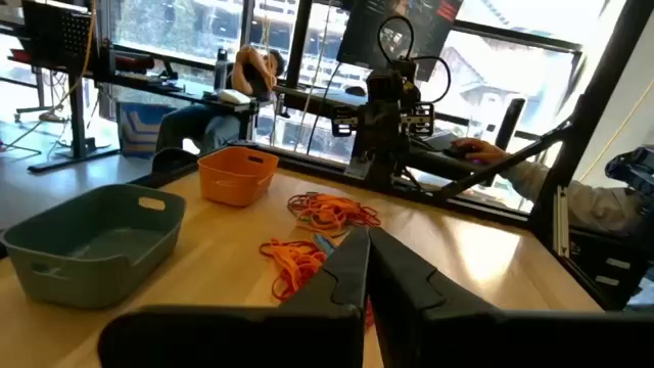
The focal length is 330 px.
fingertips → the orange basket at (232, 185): 447 millimetres
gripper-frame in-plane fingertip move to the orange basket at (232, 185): left 166 millimetres and down 121 millimetres
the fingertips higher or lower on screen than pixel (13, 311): higher
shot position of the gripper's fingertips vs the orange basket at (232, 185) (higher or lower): lower
